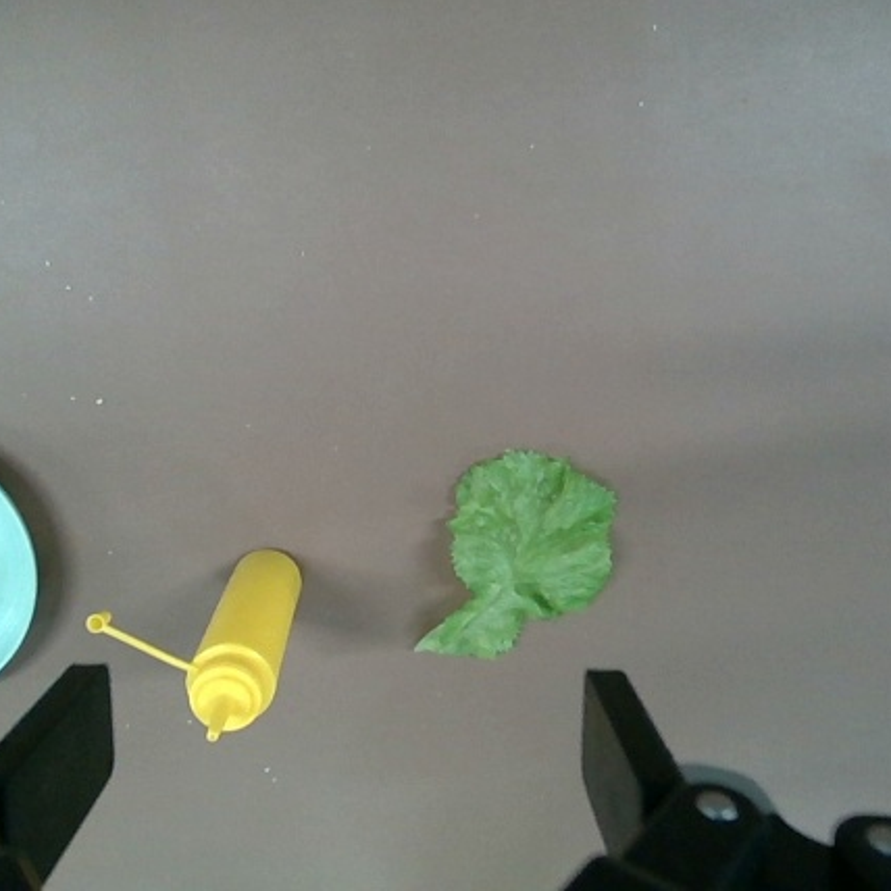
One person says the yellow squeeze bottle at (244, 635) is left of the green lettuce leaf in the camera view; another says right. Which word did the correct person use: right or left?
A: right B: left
B

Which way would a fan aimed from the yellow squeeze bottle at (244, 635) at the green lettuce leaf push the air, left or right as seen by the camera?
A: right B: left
A

